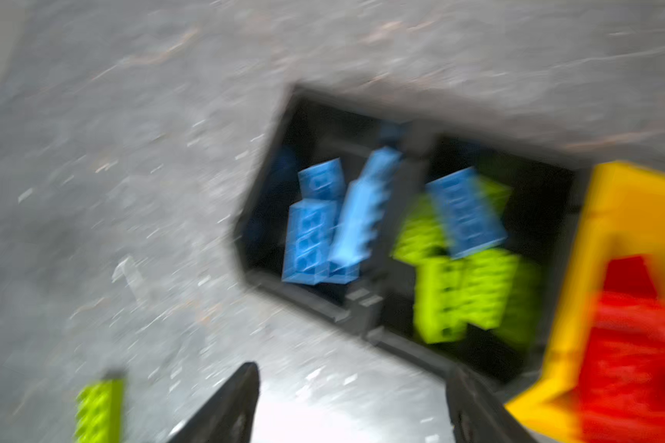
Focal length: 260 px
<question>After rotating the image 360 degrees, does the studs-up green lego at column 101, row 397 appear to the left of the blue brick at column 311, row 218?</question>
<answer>yes</answer>
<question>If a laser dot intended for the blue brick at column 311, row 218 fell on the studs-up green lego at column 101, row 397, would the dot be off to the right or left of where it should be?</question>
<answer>left</answer>
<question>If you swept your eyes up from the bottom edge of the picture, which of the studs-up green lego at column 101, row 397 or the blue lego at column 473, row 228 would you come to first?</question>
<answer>the studs-up green lego</answer>
